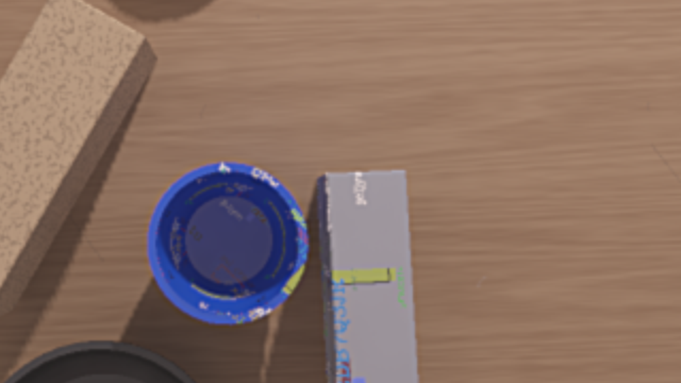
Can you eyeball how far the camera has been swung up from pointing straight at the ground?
4 degrees
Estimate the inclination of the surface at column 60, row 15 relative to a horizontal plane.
0 degrees
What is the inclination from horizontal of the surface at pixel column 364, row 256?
0 degrees
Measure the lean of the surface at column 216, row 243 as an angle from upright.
90 degrees
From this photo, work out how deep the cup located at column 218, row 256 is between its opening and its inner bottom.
6.1 centimetres
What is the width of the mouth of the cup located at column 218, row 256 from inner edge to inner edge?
5.3 centimetres
